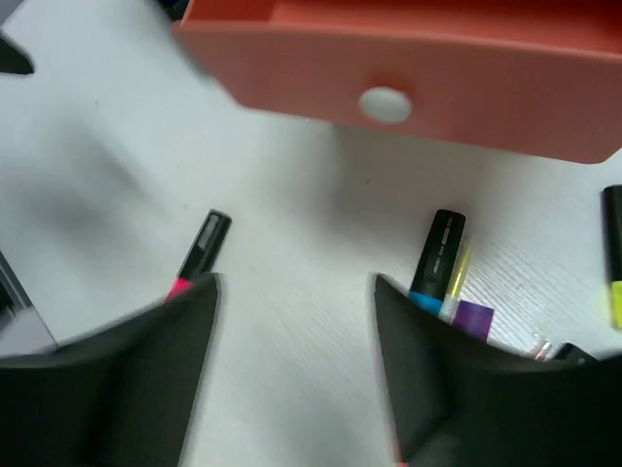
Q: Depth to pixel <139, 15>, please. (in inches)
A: 19.2 in
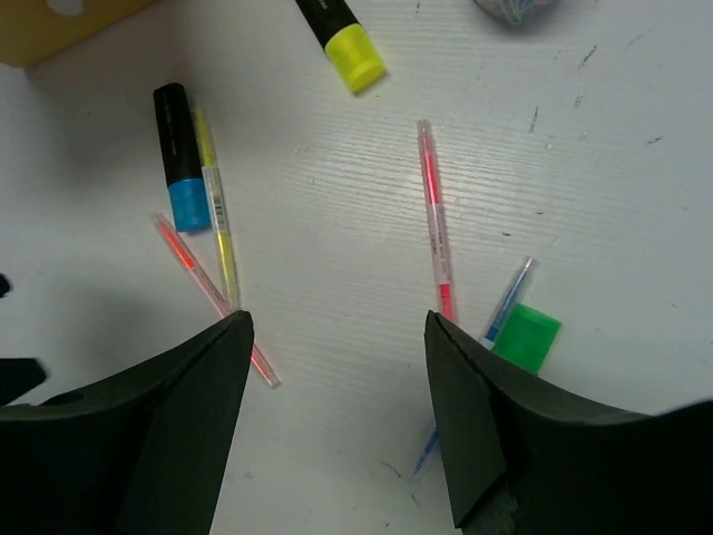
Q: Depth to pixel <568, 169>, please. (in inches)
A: 9.8 in
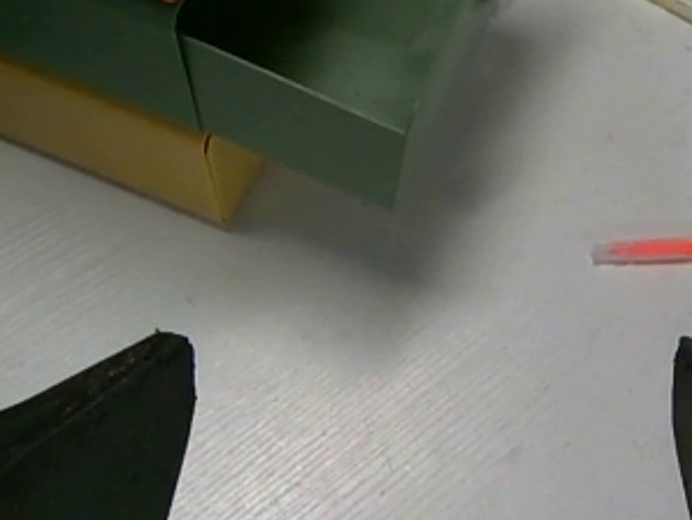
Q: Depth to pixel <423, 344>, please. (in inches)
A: 15.8 in
